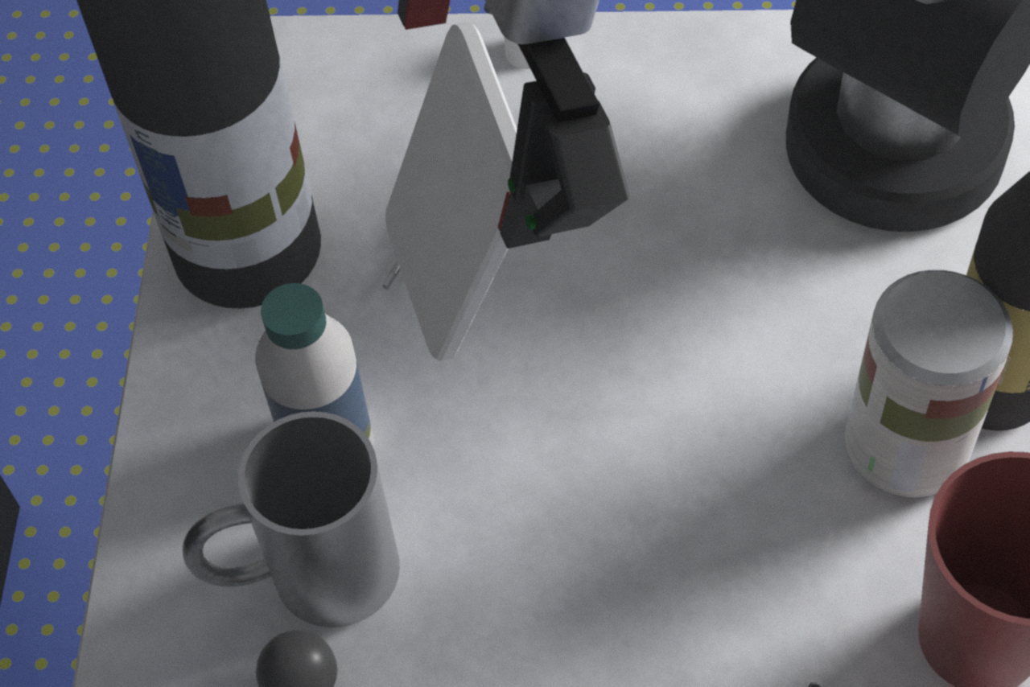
range to the bottle @ (x=308, y=359) (inches): 33
distance from camera to the ball @ (x=296, y=661) (inches): 33
the spot at pixel (x=434, y=76)–the bottle @ (x=308, y=359) distance (inches): 11
